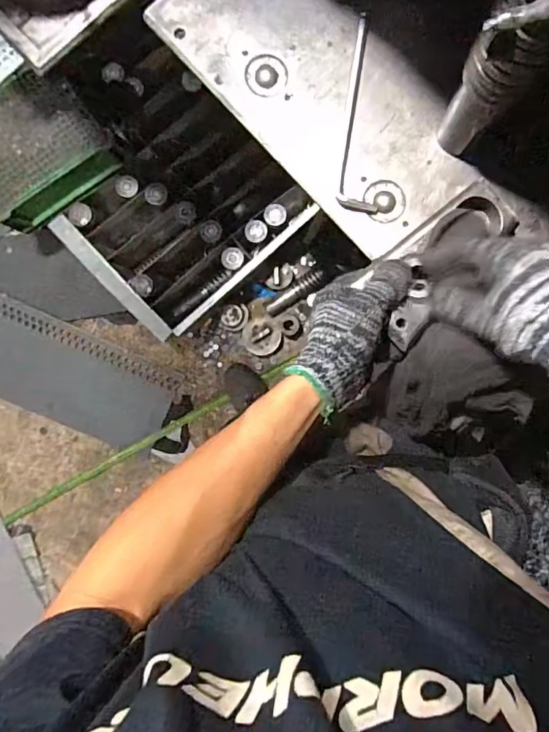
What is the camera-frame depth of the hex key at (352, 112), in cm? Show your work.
Edges: (358, 15), (368, 215)
True size parallel to the image plane ~ 19.8 cm
Size in pixels = sqrt((368 - 358)**2 + (215 - 15)**2) = 200 px
Focal length ~ 470 px
Distance = focal length * true size / size in pixels = 470 * 19.8 / 200 = 46.5 cm
